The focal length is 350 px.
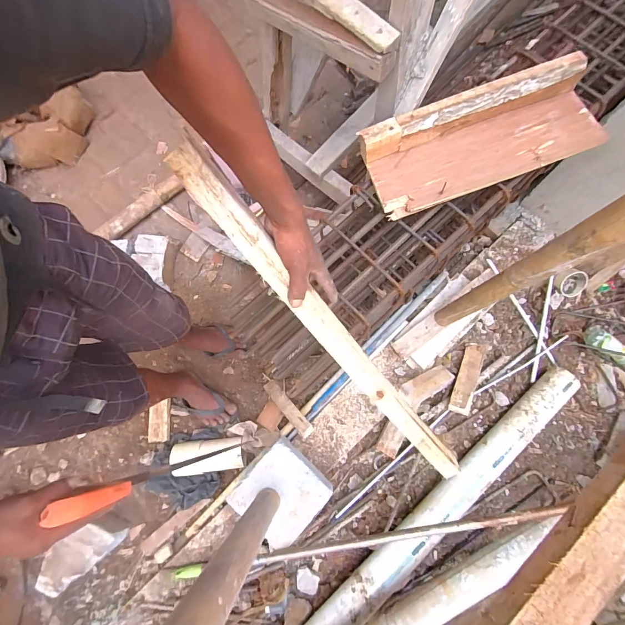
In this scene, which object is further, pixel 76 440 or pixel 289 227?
pixel 76 440

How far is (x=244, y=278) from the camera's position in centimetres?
119.0

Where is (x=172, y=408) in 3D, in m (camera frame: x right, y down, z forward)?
(-0.440, 0.300, 1.100)

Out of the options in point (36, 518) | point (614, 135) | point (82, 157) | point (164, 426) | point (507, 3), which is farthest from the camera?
point (507, 3)

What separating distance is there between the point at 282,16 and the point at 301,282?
58.1 centimetres

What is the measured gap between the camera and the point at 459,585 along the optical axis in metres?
0.729

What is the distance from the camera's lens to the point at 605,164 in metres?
0.894

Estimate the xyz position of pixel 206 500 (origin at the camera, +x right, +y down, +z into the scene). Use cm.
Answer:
(-30.8, 54.8, 102.0)

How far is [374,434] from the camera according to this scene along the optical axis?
1.013 meters

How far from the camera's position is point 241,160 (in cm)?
36.5

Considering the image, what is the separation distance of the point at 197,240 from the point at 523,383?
1143mm

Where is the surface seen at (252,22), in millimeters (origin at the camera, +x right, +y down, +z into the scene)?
(-133, -639, 772)

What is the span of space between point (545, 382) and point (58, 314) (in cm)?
116.9

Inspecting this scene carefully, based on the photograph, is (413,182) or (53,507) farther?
(413,182)

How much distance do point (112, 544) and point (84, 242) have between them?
863 millimetres

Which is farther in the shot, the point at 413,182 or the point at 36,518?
the point at 413,182

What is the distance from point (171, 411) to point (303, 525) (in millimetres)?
524

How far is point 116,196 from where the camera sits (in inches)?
49.98

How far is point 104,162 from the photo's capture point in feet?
4.304

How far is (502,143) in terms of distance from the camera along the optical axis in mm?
732

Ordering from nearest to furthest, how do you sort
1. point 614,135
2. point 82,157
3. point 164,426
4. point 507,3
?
point 614,135 → point 164,426 → point 82,157 → point 507,3

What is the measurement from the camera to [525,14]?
143.8 cm

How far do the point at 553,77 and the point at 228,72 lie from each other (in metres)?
0.762
